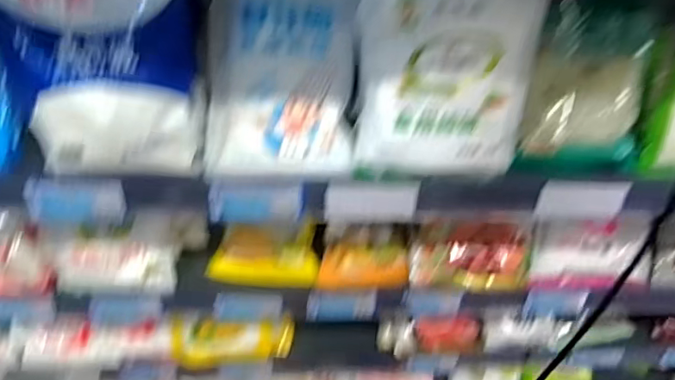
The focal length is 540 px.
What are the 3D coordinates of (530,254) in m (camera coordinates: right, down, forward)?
(0.252, 0.085, 0.694)

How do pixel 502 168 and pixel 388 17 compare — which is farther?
pixel 502 168

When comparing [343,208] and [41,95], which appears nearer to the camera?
[41,95]

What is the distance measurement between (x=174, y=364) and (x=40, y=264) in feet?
0.945

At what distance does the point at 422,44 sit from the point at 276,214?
0.202 meters

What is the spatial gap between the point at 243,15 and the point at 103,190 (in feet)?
0.668

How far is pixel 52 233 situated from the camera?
0.614 meters

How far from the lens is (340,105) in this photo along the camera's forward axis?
49.9 cm

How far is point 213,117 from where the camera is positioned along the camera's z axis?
491 millimetres

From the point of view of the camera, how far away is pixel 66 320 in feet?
2.185

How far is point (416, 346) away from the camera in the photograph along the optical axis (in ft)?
2.812

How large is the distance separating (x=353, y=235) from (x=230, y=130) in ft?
0.858

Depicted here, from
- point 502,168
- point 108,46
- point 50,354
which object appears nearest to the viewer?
point 108,46

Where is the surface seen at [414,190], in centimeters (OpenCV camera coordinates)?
(7.2, 0.1, 50.4)

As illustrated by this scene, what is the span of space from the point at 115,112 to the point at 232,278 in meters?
0.312

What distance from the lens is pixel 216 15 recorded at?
0.495 meters

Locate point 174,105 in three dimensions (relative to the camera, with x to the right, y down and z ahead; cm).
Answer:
(-13.3, -6.8, 44.1)

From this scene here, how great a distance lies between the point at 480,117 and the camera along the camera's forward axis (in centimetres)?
46.5

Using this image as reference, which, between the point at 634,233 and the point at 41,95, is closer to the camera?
the point at 41,95

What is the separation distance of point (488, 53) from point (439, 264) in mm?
315

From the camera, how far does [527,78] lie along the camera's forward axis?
450 mm

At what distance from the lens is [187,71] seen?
16.83 inches

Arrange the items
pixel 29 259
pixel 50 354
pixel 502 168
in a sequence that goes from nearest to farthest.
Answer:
pixel 502 168 < pixel 29 259 < pixel 50 354
